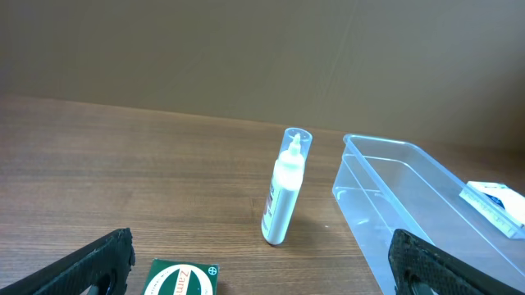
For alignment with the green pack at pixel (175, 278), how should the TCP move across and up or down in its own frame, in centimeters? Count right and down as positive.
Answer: (-7.5, 12.9)
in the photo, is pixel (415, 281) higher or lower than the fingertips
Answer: lower
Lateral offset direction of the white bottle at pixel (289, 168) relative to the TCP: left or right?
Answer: right
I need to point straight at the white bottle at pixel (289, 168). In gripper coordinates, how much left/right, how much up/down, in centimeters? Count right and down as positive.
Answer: (2.7, 6.8)
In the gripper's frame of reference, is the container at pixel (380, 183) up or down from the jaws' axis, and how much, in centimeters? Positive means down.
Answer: 9.2
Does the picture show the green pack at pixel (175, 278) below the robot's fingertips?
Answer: yes
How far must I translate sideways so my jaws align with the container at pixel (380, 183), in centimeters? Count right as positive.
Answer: 13.0
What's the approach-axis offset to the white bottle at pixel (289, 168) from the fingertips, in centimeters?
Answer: 16.7
